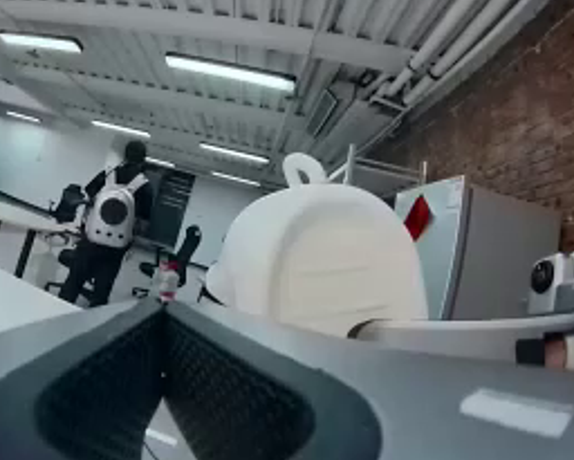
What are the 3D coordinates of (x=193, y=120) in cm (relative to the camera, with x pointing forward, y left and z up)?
(480.3, 135.1, 164.5)

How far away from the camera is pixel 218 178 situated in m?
5.451

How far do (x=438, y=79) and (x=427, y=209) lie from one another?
1.348 metres

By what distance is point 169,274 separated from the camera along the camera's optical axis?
125.11 inches

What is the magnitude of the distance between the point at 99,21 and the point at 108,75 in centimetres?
187.5

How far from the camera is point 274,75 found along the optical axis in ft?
8.736

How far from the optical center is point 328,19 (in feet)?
7.630

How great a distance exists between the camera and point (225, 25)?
2.414 metres

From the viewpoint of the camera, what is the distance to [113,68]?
3.715 m

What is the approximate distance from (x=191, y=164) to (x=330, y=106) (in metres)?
2.711

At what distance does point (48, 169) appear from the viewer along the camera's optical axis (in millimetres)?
4336

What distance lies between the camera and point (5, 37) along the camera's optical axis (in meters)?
2.332

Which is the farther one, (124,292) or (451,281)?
(124,292)

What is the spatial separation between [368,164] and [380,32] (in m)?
1.034

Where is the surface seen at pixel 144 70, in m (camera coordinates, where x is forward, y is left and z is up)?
(3.706, 1.740, 2.020)

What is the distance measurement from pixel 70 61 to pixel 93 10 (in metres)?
1.898

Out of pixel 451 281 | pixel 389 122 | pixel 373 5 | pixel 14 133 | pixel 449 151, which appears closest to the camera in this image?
pixel 451 281

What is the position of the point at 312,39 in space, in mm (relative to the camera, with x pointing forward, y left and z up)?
(2453, -283, 1450)

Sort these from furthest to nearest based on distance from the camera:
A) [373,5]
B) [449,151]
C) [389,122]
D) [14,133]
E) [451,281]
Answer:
[14,133], [389,122], [449,151], [373,5], [451,281]

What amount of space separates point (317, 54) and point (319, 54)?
19mm

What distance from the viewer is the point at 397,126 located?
11.936 feet

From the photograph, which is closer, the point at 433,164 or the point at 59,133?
the point at 433,164

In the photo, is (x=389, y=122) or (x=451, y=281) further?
(x=389, y=122)
